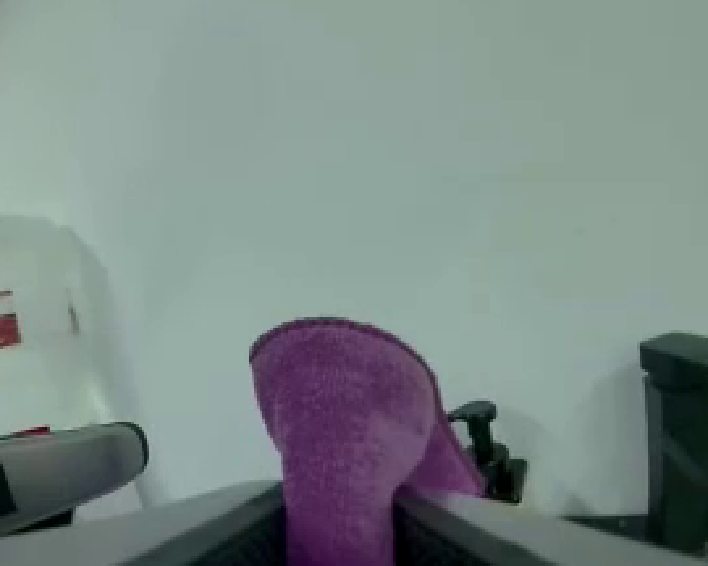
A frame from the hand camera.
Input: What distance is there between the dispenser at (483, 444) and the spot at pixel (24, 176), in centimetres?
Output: Roughly 117.5 cm
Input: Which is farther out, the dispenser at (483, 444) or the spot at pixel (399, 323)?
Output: The spot at pixel (399, 323)
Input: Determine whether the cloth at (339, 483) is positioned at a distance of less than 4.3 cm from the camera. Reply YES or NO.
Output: NO
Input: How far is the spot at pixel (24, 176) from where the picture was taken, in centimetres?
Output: Roughly 83.1 cm
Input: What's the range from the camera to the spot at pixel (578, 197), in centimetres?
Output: Roughly 31.7 cm
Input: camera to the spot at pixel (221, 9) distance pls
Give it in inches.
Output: Roughly 18.5 in
